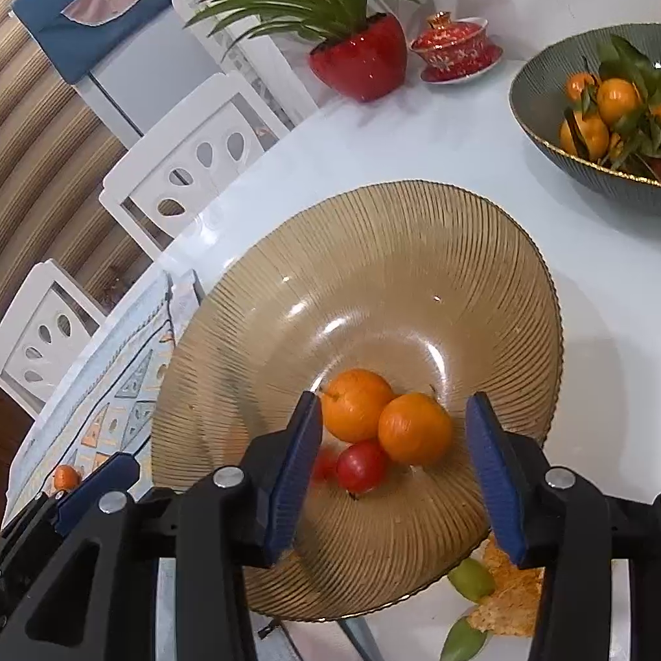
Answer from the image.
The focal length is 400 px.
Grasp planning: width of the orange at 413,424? about 3.8 centimeters
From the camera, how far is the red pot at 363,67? about 50.1 centimeters
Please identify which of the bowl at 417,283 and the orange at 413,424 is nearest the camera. the orange
